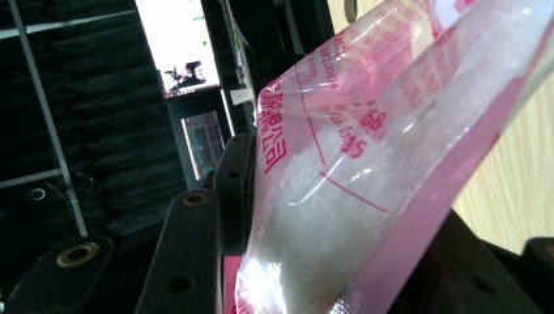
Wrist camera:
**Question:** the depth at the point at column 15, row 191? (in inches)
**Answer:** about 74.0 inches

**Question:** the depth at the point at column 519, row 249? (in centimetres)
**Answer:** about 25.8 centimetres

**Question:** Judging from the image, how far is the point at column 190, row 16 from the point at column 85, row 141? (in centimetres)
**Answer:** about 109.7 centimetres

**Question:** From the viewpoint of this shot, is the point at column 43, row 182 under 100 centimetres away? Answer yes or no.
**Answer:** no

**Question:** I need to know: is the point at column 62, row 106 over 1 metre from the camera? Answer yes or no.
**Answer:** yes

